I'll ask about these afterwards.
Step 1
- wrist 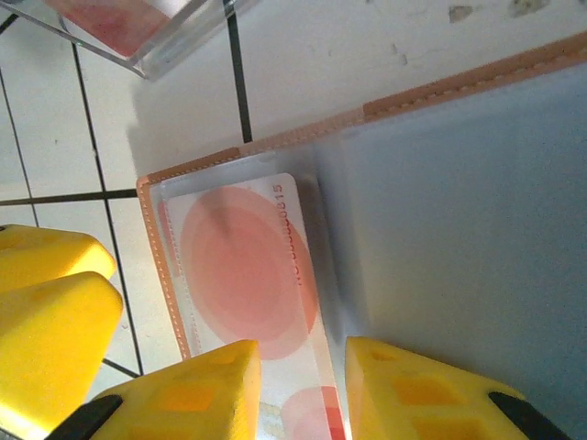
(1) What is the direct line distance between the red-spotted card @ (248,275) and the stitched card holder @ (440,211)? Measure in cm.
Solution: 5.6 cm.
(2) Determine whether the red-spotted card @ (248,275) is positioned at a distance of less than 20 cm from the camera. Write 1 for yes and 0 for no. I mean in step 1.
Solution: 1
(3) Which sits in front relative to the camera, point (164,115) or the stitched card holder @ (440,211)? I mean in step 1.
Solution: The stitched card holder @ (440,211).
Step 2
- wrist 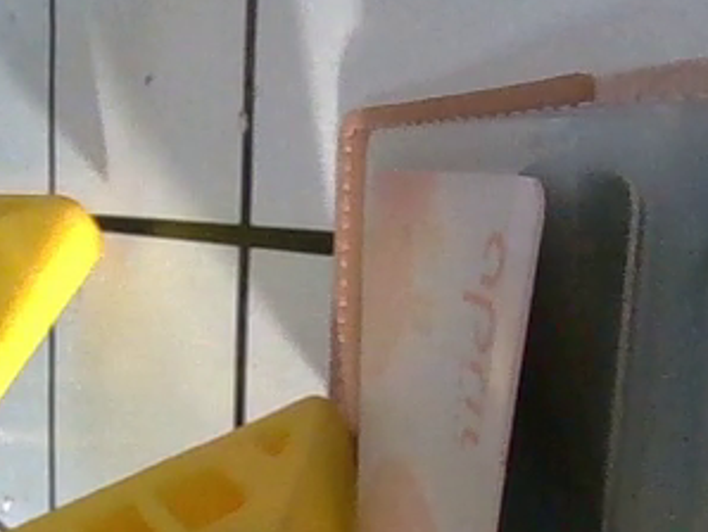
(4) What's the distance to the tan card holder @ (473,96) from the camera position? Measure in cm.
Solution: 12.8 cm.
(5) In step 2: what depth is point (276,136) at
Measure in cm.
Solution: 16.8 cm.
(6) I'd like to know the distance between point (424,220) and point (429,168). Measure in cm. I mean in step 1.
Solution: 1.2 cm.
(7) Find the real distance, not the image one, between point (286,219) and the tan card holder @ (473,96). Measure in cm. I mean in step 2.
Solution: 4.8 cm.
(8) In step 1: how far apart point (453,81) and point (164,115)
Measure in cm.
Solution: 10.3 cm.
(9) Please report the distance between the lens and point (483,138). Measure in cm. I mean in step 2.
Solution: 12.5 cm.
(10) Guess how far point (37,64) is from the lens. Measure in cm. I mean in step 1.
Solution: 19.1 cm.
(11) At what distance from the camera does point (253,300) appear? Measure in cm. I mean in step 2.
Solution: 17.4 cm.
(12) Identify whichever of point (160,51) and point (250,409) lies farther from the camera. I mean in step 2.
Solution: Point (160,51).
